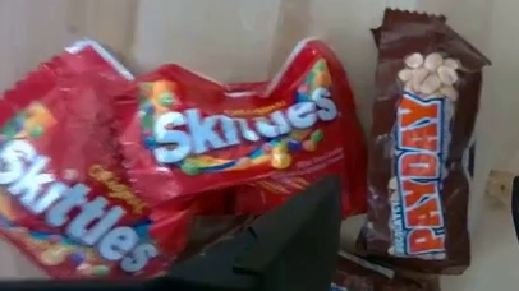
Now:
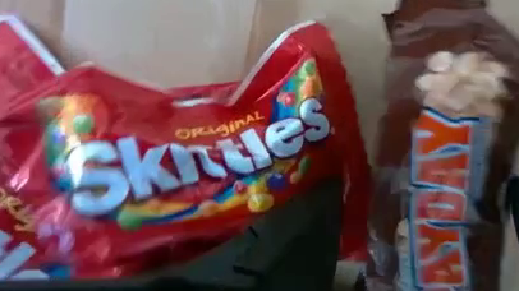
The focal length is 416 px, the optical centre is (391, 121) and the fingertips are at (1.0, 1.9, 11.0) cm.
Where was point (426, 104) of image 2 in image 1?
[405, 89]
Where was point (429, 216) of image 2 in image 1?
[411, 174]
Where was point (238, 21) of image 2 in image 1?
[263, 39]
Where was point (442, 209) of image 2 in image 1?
[421, 168]
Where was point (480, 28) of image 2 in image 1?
[441, 36]
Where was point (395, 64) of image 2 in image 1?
[382, 63]
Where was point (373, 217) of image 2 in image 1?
[371, 177]
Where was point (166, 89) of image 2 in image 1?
[220, 83]
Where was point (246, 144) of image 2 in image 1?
[272, 118]
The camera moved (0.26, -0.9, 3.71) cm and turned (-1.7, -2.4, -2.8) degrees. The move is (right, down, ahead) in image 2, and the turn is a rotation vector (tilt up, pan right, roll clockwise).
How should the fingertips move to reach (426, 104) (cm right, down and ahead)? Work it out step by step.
In image 1: (405, 89)
Lens distortion: small
Corrected for the turn = (405, 89) rotated by (1.7, 2.4, 2.8) degrees = (424, 78)
Shift in y = 78 − 104 = -26 px
Pixels from centre = 78 − 121 = -43 px
Depth = (focal length × move down − pixels from centre × move ahead) ÷ shift = (416 × (-0.9) − (-43) × 3.71) ÷ (-26) = (-374.4 − (-159.53)) ÷ (-26) = -214.87 ÷ (-26) = 8.3 cm
Right of the camera = (x − centre x) × depth ÷ focal length = (426 − 391) × 8.3 ÷ 416 = 0.7 cm
Down from the camera = (y − centre y) × depth ÷ focal length = (104 − 121) × 8.3 ÷ 416 = -0.3 cm
Offset = (right, down, depth) − fingertips = (0.7, -0.3, 8.3) − (1.0, 1.9, 11.0) = (-0.3, -2.2, -2.7) cm
Between the fingers? no
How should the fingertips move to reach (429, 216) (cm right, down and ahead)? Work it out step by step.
In image 1: (411, 174)
Lens distortion: small
Corrected for the turn = (411, 174) rotated by (1.7, 2.4, 2.8) degrees = (426, 163)
Shift in y = 163 − 216 = -53 px
Pixels from centre = 163 − 121 = 42 px
Depth = (focal length × move down − pixels from centre × move ahead) ÷ shift = (416 × (-0.9) − 42 × 3.71) ÷ (-53) = (-374.4 − 155.82) ÷ (-53) = -530.22 ÷ (-53) = 10.0 cm
Right of the camera = (x − centre x) × depth ÷ focal length = (429 − 391) × 10.0 ÷ 416 = 0.9 cm
Down from the camera = (y − centre y) × depth ÷ focal length = (216 − 121) × 10.0 ÷ 416 = 2.3 cm
Offset = (right, down, depth) − fingertips = (0.9, 2.3, 10.0) − (1.0, 1.9, 11.0) = (-0.1, 0.4, -1.0) cm
Between the fingers? yes
